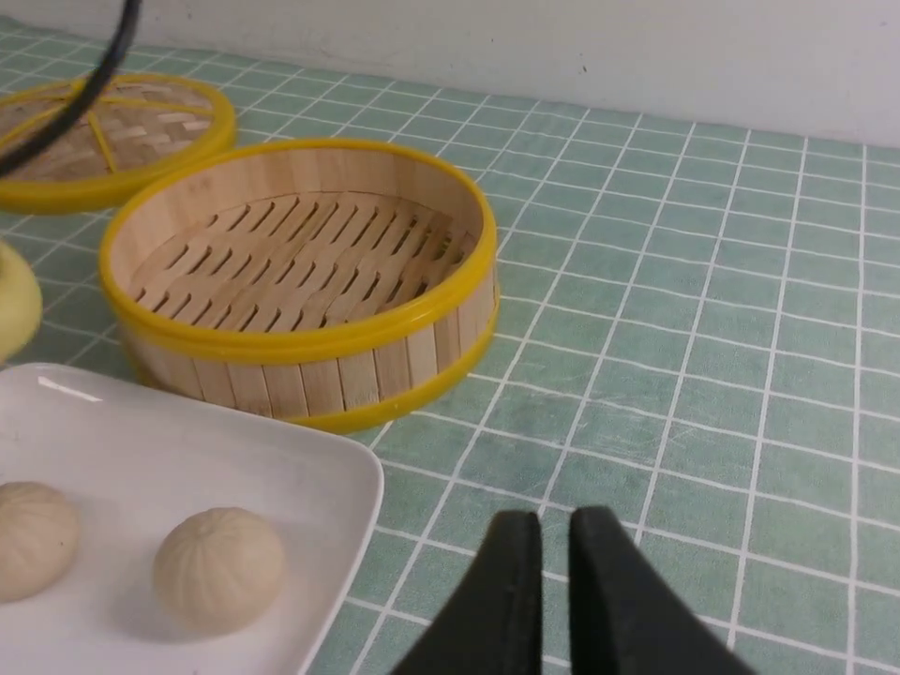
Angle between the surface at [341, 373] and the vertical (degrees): 5 degrees
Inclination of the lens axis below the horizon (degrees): 37 degrees
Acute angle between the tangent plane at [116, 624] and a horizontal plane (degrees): 2 degrees
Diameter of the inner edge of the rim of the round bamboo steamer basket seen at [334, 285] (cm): 22.1 centimeters
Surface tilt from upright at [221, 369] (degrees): 1 degree
